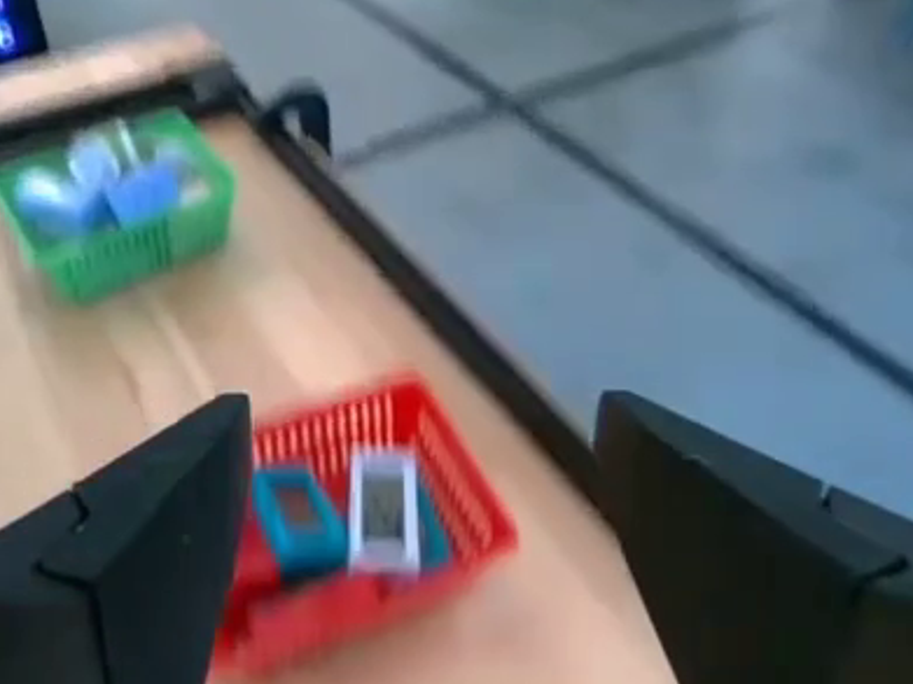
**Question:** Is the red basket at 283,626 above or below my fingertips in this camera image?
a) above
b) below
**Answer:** b) below

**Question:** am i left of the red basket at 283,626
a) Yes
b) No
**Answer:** b) No

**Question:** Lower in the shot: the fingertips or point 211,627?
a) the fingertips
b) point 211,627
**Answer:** b) point 211,627

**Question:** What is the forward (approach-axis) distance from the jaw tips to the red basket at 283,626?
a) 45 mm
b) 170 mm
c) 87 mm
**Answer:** b) 170 mm

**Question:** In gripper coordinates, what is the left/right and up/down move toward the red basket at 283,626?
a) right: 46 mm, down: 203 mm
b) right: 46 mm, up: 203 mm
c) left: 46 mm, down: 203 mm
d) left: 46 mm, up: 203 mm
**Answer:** c) left: 46 mm, down: 203 mm

